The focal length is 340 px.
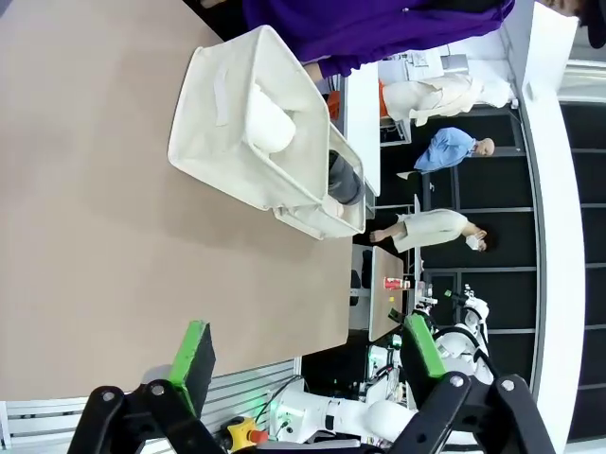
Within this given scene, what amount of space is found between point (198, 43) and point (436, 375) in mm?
590

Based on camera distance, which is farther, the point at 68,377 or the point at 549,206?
the point at 549,206

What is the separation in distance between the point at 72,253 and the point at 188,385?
306 millimetres

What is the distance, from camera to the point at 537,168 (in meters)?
3.771

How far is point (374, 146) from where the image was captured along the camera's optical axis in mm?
1745

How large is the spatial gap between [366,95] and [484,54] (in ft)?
12.270

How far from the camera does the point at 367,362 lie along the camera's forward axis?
1.939 metres

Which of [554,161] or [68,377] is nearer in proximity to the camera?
[68,377]

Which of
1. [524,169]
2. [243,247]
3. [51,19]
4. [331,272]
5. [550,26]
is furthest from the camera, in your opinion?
[524,169]

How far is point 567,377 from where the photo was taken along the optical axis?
116.80 inches

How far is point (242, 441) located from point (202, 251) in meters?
0.517

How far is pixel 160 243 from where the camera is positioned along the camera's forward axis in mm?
446

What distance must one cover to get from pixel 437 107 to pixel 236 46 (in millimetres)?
2147

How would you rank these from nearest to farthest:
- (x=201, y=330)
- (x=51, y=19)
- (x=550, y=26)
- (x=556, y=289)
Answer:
1. (x=201, y=330)
2. (x=51, y=19)
3. (x=550, y=26)
4. (x=556, y=289)

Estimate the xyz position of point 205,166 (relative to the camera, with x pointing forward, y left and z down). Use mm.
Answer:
(484, 141, -96)

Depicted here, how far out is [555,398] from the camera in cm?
296.6

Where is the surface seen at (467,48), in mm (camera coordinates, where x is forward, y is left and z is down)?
(4007, -2352, -2622)

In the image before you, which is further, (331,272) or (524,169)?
(524,169)

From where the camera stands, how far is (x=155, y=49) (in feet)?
1.383

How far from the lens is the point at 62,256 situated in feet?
1.011

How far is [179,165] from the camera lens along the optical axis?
0.474 metres

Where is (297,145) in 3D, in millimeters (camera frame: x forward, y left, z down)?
(690, 9, -180)

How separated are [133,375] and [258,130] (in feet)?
1.416
